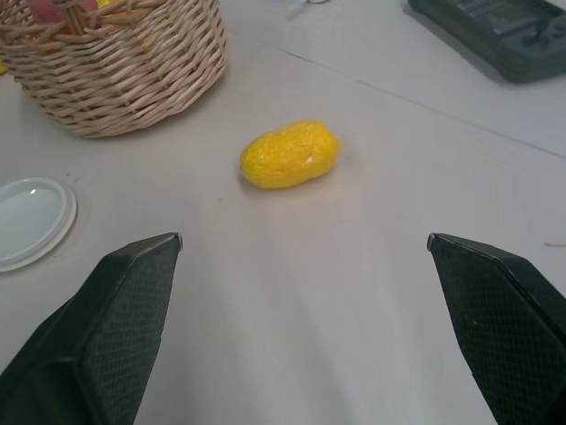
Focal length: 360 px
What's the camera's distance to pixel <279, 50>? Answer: 0.403 meters.
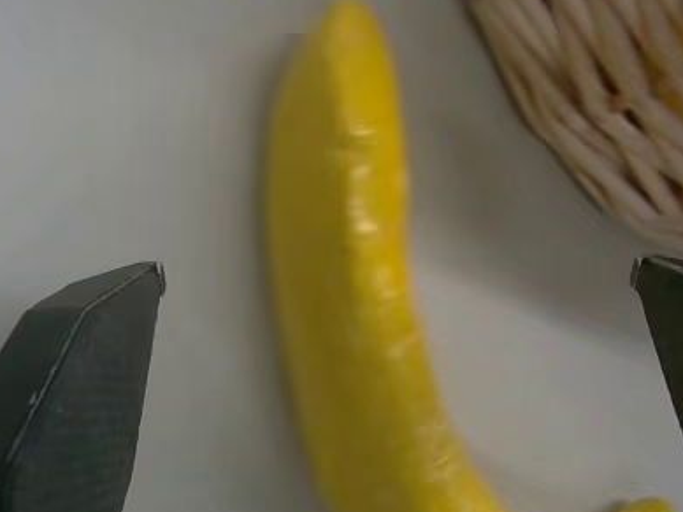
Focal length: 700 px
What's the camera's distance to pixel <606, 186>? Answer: 0.182 meters.
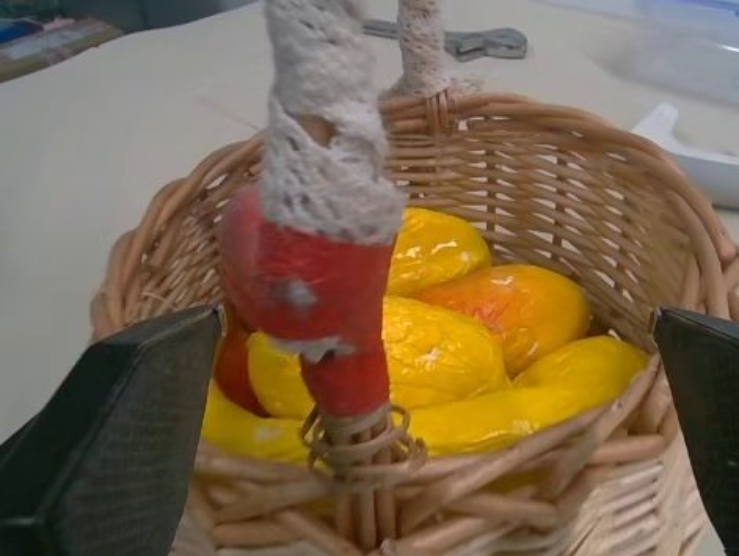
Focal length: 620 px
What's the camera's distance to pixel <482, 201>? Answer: 0.274 meters.
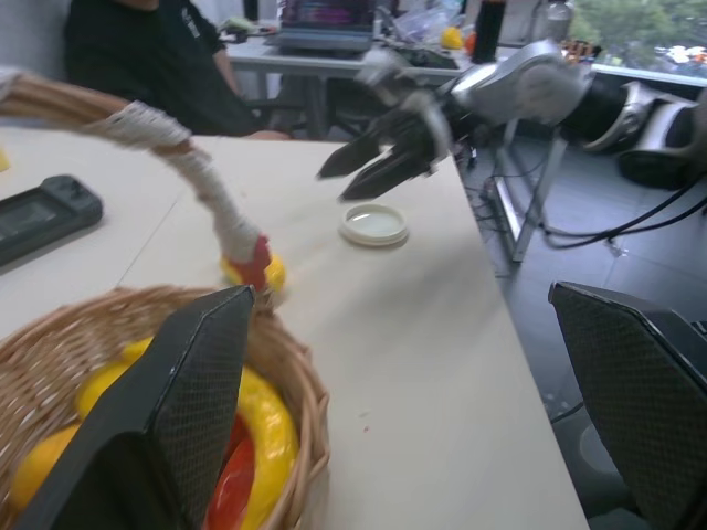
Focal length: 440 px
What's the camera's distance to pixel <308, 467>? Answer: 0.200 meters.
